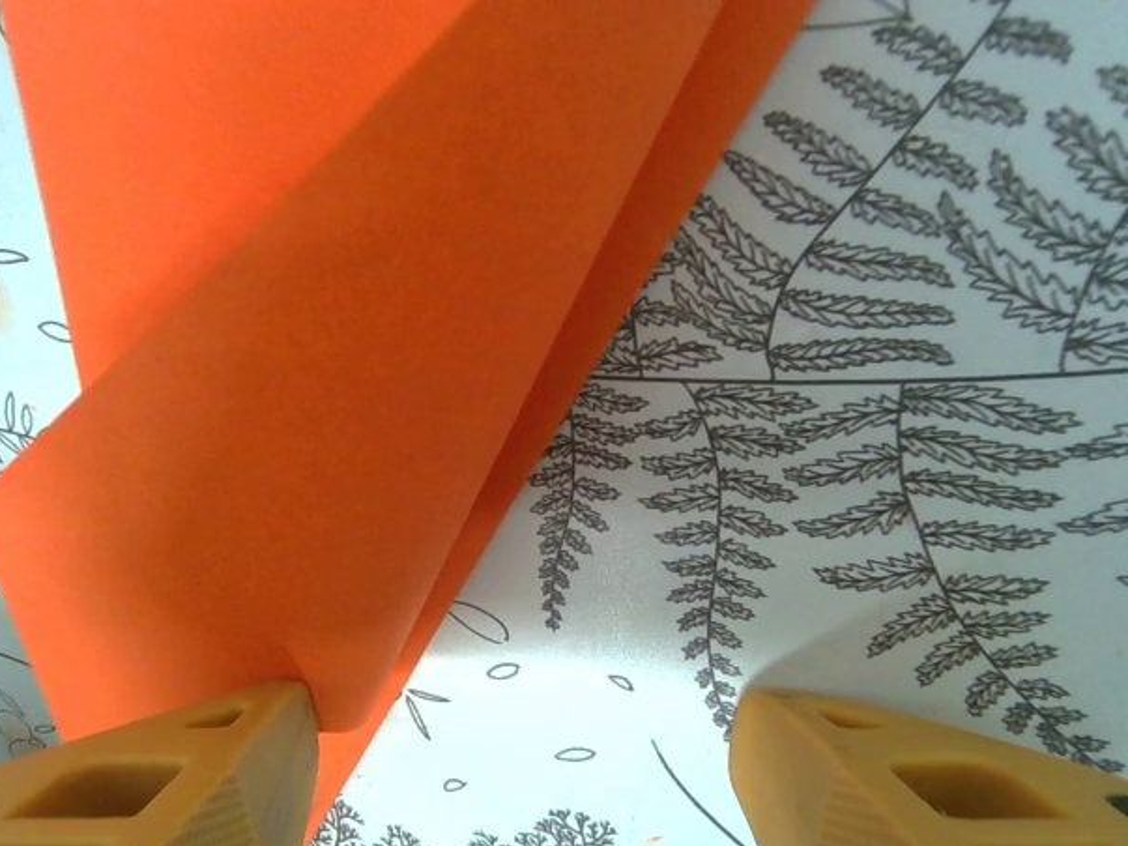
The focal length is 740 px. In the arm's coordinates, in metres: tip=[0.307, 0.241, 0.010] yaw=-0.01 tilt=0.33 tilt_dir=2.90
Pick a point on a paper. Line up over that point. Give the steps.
Paper: at (526, 729)
Where the gripper would land: (546, 692)
Gap right in the picture: about -0.003 m
Gap up in the picture: about -0.007 m
Picture right, in the arm's axes = (cos(yaw), sin(yaw)) = (cos(-0.01), sin(-0.01)) = (1.000, -0.010)
Picture up, in the arm's axes = (-sin(yaw), cos(yaw)) = (0.010, 1.000)
Move = gap right * picture right + gap up * picture up = -0.003 * (1.000, -0.010) + (-0.007) * (0.010, 1.000) = (-0.003, -0.007) m
Goal = tip + move = (0.307, 0.241) + (-0.003, -0.007) = (0.304, 0.234) m
Distance to move = sqrt((-0.003)^2 + (-0.007)^2) = 0.008 m
Already lined up (within 0.02 m)? 0.008 < 0.02, so yes
